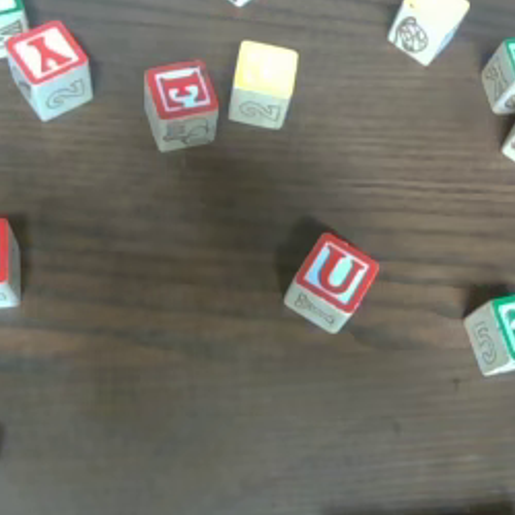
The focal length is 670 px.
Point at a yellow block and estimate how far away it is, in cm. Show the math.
Position in the image: (268, 62)
Edge pixels: (236, 63), (295, 76)
Apparent span = √((295 − 236)² + (76 − 63)²) = 60 px
True span ≈ 3.0 cm
Distance = focal length × true span ÷ apparent span = 670 × 3.0 ÷ 60 = 33.5 cm
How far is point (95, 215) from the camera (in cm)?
32.4
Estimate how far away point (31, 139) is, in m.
0.333
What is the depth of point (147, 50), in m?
0.365
